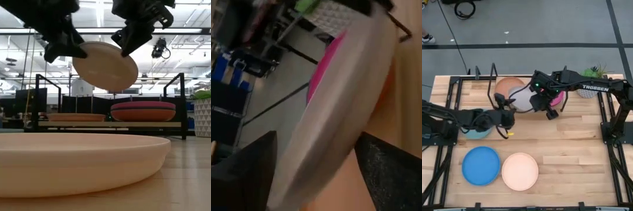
how much do we translate the arm in the plane normal to the approach direction to target the cream plate at (339, 111)

0.8 cm to the right / 2.1 cm up

